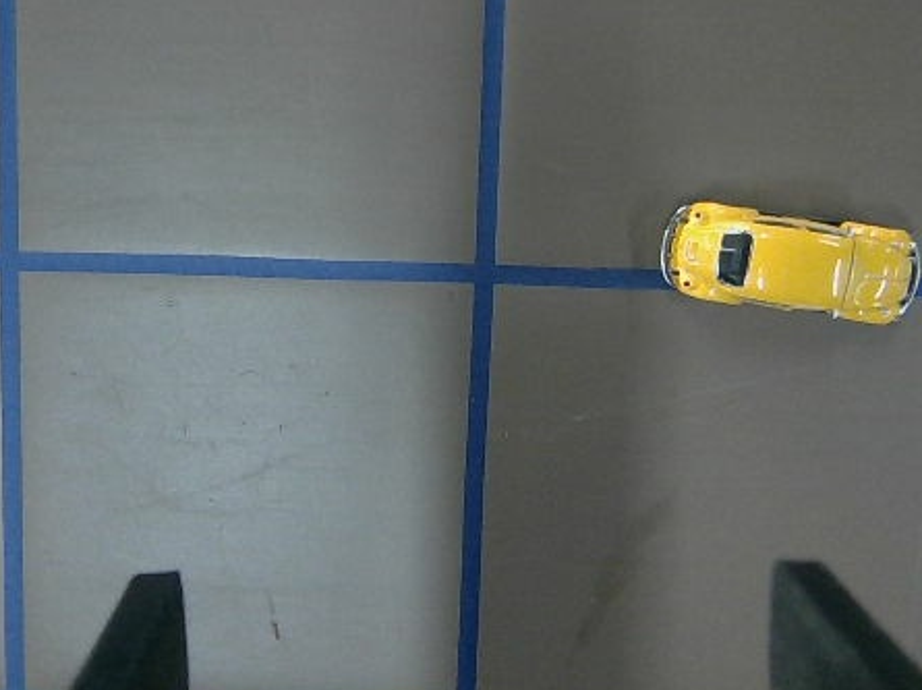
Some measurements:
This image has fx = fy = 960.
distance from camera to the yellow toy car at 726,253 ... 46 centimetres.
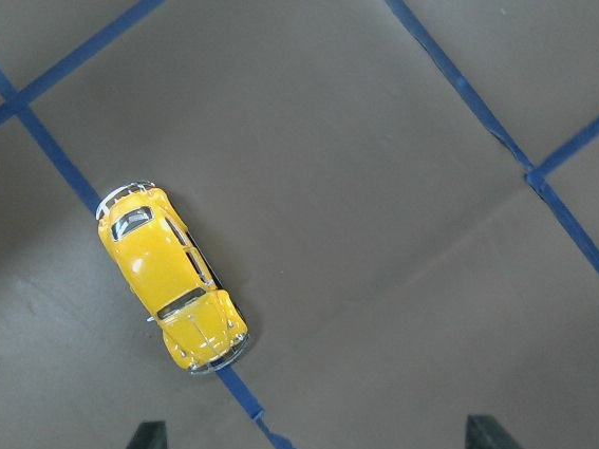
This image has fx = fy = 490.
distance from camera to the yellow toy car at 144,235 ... 28 centimetres.
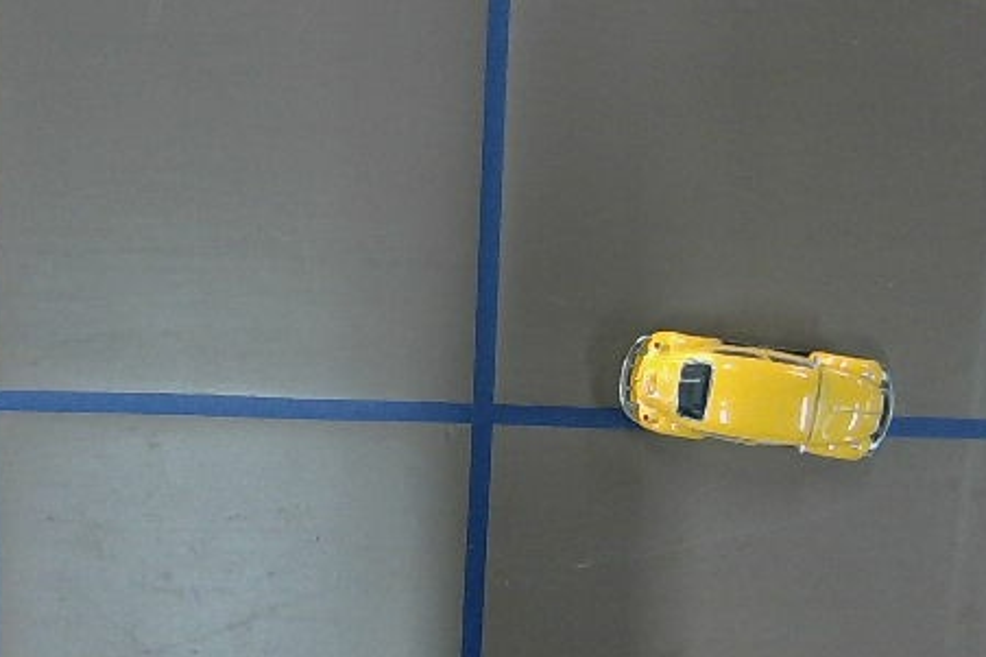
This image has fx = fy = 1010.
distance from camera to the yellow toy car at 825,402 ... 45 centimetres.
